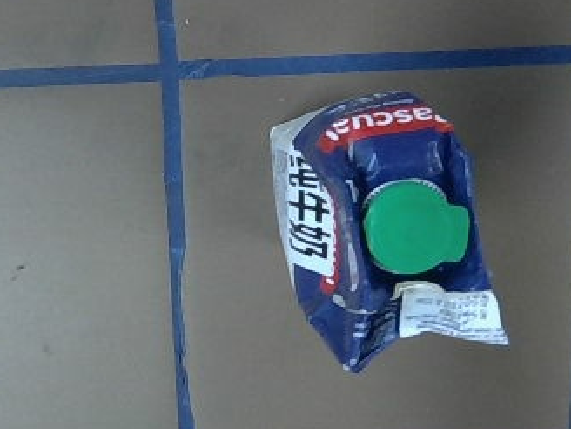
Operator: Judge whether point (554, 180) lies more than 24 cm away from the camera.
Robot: yes
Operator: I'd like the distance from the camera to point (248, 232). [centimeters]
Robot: 46.8
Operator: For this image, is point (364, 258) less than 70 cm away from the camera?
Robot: yes
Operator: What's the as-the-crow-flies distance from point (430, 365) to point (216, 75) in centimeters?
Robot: 21.2
